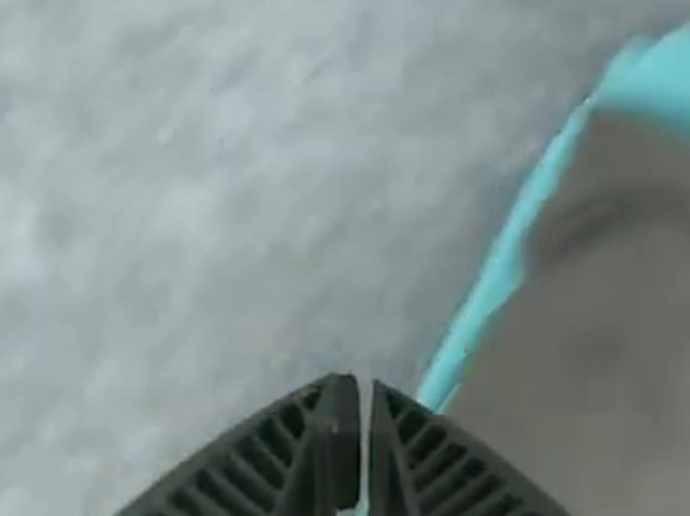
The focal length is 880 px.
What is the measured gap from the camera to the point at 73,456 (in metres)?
0.253

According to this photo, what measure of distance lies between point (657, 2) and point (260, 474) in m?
0.189

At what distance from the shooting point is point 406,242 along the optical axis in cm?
24.7

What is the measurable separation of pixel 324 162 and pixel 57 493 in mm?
119

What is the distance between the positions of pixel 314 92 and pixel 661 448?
13.1 cm

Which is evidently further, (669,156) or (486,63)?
(486,63)

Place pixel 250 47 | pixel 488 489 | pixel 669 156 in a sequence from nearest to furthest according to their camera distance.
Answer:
1. pixel 488 489
2. pixel 669 156
3. pixel 250 47

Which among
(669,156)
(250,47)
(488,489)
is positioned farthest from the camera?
(250,47)

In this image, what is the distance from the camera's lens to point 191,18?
23.7cm

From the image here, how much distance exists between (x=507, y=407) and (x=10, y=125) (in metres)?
0.148

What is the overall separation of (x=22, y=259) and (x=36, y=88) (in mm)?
45

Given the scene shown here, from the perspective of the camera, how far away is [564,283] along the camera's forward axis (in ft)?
0.712

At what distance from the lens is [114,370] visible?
9.83 inches

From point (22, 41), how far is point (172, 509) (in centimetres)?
17.1

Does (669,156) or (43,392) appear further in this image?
(43,392)

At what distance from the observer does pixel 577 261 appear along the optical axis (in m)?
0.216

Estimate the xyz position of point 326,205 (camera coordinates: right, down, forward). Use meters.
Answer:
(-0.005, -0.015, 0.245)

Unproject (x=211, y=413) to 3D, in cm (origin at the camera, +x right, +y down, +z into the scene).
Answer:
(-3.8, 4.4, 25.3)

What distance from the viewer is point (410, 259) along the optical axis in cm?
24.8

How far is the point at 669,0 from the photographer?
24.1cm

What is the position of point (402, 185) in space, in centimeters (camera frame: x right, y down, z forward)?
(1.6, -2.0, 24.5)

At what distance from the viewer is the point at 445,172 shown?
0.802 ft

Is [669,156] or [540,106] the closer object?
[669,156]
